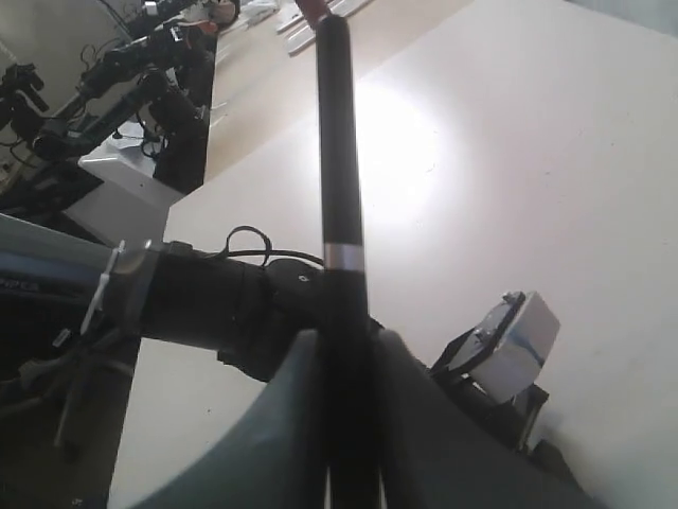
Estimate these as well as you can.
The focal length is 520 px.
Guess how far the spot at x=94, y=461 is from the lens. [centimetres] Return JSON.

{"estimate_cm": 198.9}

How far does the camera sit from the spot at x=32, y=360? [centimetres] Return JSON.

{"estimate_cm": 221.9}

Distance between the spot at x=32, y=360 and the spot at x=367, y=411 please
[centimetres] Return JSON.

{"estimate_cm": 252.6}

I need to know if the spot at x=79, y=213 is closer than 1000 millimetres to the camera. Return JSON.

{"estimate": false}

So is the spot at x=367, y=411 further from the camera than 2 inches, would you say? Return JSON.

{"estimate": true}

